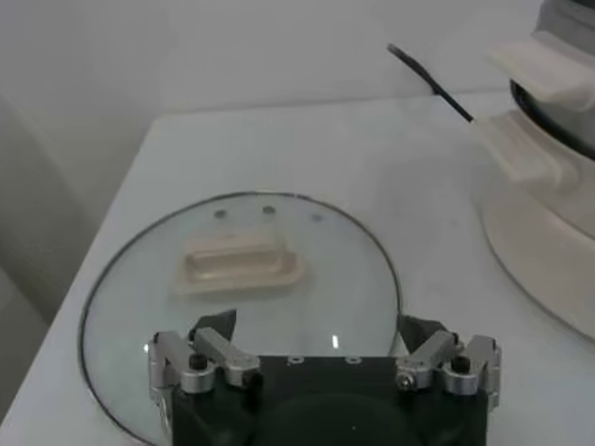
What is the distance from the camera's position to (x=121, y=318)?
35.0 centimetres

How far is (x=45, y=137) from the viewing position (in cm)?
64.9

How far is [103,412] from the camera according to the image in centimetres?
29.2

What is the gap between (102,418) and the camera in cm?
29.1

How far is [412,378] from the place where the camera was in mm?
143

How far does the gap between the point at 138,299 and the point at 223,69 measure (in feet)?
1.264

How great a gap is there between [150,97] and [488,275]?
537mm

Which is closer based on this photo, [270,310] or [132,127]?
[270,310]

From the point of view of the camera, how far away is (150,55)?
1.902ft

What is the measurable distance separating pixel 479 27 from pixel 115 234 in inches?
22.61

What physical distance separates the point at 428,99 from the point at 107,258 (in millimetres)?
521

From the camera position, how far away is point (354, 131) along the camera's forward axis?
0.575 m

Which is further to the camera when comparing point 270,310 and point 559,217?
point 270,310

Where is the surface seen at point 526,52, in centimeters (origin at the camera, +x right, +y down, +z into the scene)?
(15.1, -11.2, 26.1)

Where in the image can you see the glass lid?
[240,292]

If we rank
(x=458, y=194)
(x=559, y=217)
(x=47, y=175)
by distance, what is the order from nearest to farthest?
(x=559, y=217)
(x=458, y=194)
(x=47, y=175)

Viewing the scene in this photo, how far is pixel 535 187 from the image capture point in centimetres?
27.9

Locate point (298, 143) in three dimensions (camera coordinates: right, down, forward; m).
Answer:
(0.002, -0.110, 0.556)
